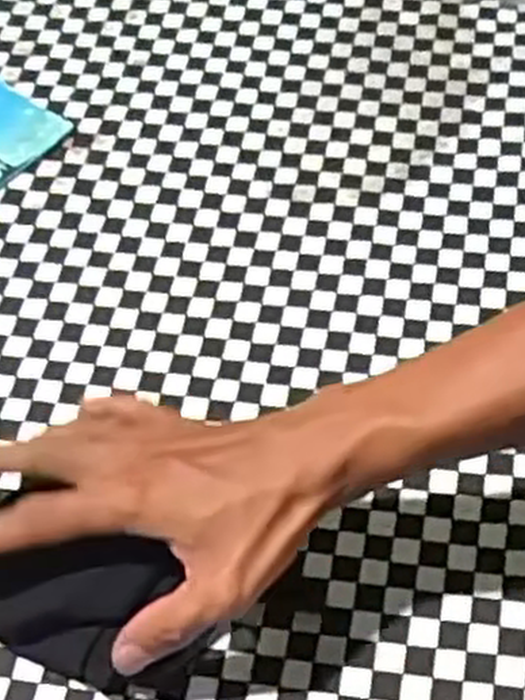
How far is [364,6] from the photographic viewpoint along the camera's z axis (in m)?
0.752

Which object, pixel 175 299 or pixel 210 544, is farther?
pixel 175 299

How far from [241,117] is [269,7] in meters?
0.117

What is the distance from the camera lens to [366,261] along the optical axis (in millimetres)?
597

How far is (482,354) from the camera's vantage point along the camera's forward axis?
39.1 cm

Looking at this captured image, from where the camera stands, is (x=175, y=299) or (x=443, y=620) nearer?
(x=443, y=620)

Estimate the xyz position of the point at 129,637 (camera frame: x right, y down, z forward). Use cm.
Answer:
(-5.6, 11.9, 40.3)

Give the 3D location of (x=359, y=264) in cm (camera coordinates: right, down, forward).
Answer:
(5.6, -4.8, 59.6)

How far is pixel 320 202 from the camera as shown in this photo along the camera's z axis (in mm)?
630

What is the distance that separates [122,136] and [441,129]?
8.11 inches

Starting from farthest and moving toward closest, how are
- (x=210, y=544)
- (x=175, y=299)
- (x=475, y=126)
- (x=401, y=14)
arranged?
(x=401, y=14)
(x=475, y=126)
(x=175, y=299)
(x=210, y=544)

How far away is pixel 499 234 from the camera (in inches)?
23.88

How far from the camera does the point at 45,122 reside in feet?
2.206

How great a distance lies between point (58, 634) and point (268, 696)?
0.320ft

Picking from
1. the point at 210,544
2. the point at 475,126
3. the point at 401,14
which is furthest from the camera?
the point at 401,14

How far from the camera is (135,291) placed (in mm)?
588

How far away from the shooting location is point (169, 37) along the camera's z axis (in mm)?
737

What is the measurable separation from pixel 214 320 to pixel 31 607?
0.667ft

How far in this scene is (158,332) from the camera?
1.859 ft

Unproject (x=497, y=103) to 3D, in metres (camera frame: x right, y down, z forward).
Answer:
(0.154, -0.159, 0.687)

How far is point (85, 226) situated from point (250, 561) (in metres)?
0.300

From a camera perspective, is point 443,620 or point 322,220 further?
point 322,220

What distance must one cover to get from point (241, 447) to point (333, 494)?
0.148 ft
